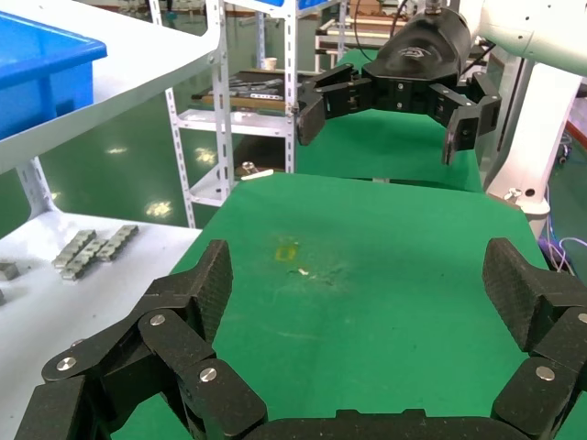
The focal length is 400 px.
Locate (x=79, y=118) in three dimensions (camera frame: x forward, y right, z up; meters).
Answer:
(0.406, -0.206, 0.098)

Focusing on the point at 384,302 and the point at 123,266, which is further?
the point at 123,266

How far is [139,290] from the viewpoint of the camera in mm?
734

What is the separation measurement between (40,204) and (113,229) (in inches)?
7.49

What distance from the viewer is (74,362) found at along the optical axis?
3.88 inches

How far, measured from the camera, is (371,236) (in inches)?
27.39

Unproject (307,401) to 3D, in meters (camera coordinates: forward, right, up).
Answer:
(0.429, 0.016, -0.197)

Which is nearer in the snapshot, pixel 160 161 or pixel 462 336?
pixel 462 336

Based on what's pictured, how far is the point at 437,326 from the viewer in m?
0.520

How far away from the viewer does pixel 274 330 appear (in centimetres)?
51.5

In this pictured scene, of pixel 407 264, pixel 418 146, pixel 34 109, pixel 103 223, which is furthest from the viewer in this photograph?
pixel 418 146

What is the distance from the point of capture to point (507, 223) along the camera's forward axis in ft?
2.412

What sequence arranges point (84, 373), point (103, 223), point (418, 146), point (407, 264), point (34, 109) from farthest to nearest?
point (418, 146) > point (103, 223) > point (407, 264) > point (34, 109) > point (84, 373)

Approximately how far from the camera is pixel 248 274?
0.608 meters

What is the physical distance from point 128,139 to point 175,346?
3203 millimetres

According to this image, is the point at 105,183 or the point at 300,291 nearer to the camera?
the point at 300,291

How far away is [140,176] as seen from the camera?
2.541 meters

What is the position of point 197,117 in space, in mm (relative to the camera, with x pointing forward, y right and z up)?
(1490, -344, 372)

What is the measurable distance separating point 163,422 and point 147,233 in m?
0.529

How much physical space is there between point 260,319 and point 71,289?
1.326 feet

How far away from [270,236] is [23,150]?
1.303ft

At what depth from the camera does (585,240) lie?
214.1 centimetres

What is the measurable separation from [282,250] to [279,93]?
1.057 m
